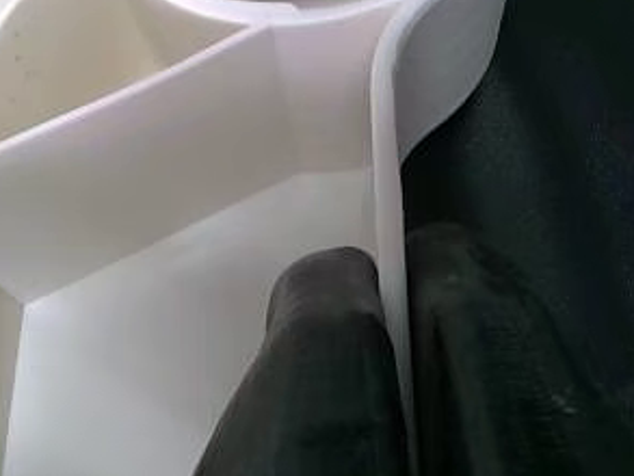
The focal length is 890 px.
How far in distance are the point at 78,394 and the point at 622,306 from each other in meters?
0.084

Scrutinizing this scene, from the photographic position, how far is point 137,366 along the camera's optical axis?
0.456 feet

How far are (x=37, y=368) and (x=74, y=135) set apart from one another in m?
0.043

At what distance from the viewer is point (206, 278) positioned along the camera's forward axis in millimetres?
143

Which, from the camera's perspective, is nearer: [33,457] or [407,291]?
[407,291]

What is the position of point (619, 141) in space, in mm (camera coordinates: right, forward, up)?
(50, 144, 16)

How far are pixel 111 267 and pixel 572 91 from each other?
83 mm

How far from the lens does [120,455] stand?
0.437 feet

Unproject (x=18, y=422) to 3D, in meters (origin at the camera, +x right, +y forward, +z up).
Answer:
(-0.046, 0.138, -0.029)

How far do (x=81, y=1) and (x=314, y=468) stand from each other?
0.364 feet

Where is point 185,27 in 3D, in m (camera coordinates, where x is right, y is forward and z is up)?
(-0.018, 0.120, 0.029)

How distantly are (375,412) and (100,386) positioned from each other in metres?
0.084

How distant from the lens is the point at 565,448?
0.059 metres

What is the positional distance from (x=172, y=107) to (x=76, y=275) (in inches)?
1.65

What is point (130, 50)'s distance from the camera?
5.84 inches

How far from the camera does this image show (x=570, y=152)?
0.144 meters

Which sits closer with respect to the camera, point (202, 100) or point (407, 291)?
point (407, 291)

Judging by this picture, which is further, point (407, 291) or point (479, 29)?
point (479, 29)

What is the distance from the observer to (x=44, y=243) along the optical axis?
137 millimetres

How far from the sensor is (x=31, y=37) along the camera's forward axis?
140mm

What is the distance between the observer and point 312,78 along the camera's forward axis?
0.118m
